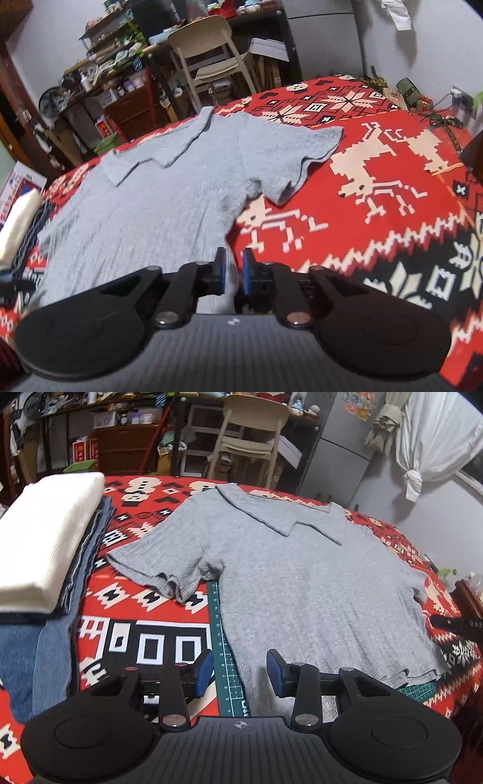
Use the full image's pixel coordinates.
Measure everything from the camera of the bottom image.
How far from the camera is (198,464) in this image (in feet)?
5.17

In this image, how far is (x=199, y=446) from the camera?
145.3 centimetres

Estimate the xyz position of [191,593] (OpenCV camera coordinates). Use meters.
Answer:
(-0.050, -0.009, 0.222)

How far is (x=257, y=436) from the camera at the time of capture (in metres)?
1.37

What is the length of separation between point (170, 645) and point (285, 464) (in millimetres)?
1705

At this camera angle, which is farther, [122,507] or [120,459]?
[120,459]

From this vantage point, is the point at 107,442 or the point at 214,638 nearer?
the point at 214,638

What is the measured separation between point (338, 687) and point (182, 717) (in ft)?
0.23

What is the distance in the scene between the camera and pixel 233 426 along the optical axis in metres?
1.36

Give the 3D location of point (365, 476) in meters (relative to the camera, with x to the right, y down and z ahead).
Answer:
(1.037, -1.059, 1.462)

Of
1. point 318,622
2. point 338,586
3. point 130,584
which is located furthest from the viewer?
point 338,586

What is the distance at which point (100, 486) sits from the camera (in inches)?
8.94

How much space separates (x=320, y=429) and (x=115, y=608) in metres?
1.67

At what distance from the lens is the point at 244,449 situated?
1.04m

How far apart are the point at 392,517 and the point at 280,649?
65.69 inches

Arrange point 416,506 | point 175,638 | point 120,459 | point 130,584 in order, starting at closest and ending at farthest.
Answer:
point 175,638 < point 130,584 < point 416,506 < point 120,459

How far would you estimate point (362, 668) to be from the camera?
21.0 centimetres

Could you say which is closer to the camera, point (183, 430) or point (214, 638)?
point (214, 638)

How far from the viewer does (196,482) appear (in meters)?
0.42

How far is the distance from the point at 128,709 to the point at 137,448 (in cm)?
173.2

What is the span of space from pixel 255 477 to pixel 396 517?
1.07m

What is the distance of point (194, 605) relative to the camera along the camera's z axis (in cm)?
21.9

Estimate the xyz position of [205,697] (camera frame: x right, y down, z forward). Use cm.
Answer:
(-2.9, 7.5, 16.4)
